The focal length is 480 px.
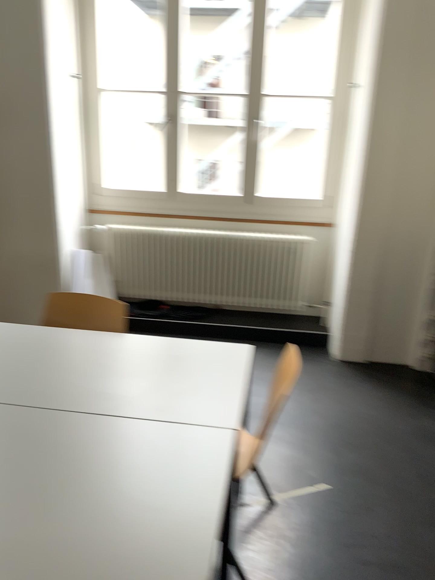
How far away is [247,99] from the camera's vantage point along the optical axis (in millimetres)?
3588

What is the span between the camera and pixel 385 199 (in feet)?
10.4

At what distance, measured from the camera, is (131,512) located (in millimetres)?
1119

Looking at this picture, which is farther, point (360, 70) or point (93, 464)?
point (360, 70)

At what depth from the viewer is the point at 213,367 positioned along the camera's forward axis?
181 cm

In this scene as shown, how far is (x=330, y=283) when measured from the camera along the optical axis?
3.58 m

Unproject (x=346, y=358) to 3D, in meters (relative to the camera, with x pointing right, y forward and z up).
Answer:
(0.95, 3.53, -0.54)

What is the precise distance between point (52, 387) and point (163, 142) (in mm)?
2561

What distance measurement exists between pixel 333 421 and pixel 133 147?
2516mm

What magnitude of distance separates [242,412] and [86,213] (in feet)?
8.26

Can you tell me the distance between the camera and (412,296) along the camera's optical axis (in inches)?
130

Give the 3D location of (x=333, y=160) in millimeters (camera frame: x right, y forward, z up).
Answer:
(846, 3508, 892)

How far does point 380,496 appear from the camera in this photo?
7.30 ft

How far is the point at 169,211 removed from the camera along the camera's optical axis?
12.8 feet

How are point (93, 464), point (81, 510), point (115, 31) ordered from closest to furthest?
1. point (81, 510)
2. point (93, 464)
3. point (115, 31)

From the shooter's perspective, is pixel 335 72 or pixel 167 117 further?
pixel 167 117

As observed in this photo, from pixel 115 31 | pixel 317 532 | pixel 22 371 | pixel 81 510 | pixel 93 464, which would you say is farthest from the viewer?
pixel 115 31

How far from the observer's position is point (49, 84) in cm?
331

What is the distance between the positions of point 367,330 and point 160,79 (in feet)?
7.83

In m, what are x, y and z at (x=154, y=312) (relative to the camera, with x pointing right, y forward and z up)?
(-0.52, 4.02, -0.24)

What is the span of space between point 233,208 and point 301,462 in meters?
2.08

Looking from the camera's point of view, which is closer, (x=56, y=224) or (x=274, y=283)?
(x=56, y=224)

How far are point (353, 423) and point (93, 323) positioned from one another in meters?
1.58
